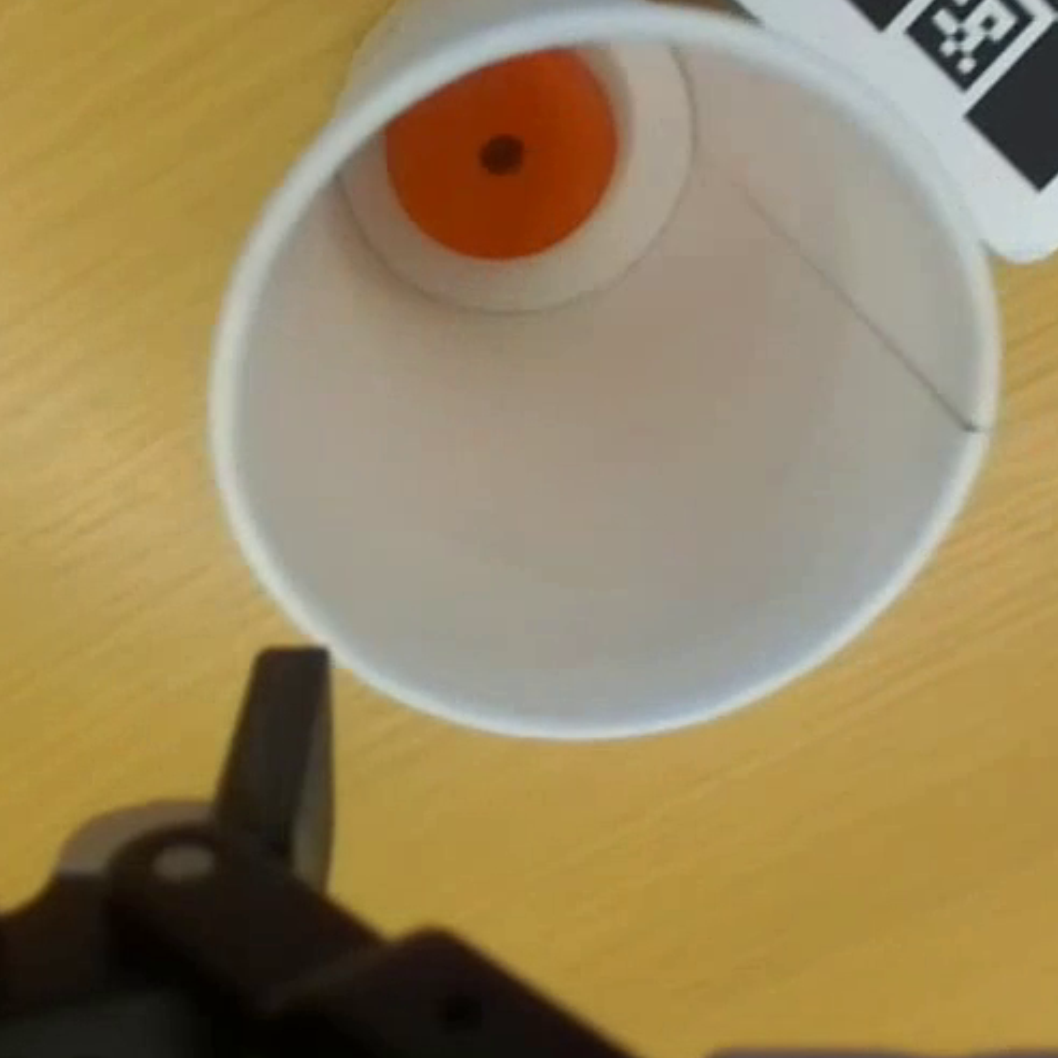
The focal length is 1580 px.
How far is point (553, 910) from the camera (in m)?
0.364
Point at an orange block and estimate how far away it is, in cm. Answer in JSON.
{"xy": [461, 183], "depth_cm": 26.6}
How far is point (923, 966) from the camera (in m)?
0.381
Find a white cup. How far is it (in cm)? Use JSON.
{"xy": [609, 545], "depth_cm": 22.0}
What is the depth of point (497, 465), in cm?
23.6
